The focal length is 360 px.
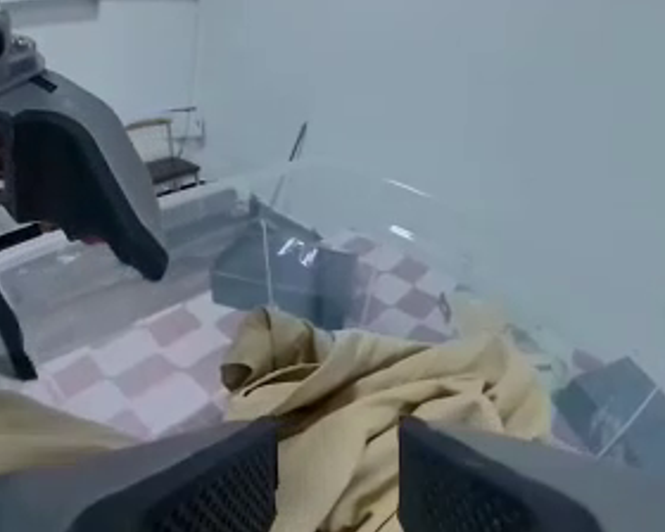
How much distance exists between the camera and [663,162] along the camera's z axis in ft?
2.907

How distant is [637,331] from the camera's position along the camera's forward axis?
1128 mm

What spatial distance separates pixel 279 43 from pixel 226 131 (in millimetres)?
757

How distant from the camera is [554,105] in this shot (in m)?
1.063

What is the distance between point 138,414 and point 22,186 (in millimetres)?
404

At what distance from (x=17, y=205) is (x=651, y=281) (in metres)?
1.585

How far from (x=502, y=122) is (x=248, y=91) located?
1530 millimetres

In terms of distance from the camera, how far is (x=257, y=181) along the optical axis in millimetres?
420

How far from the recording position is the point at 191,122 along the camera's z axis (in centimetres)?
242.8

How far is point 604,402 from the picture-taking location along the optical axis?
0.426m

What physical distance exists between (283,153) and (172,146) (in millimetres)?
873

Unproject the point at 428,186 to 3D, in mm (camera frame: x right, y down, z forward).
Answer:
(429, -353, 1543)

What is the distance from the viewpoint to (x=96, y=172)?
136mm

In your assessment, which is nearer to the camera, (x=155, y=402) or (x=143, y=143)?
(x=155, y=402)

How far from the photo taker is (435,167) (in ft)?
4.852

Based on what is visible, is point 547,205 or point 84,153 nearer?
point 84,153

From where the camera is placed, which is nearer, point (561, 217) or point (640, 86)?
point (640, 86)

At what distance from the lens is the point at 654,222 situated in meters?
0.973

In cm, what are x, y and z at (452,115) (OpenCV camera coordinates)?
(48.5, -60.8, 133.4)

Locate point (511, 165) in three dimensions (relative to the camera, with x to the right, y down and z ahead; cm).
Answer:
(68.7, -38.2, 125.3)

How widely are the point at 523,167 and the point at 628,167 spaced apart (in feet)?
1.232

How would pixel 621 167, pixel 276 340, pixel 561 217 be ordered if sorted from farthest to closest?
pixel 561 217 > pixel 621 167 > pixel 276 340

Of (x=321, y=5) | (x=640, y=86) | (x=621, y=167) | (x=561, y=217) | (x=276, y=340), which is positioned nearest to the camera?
(x=276, y=340)
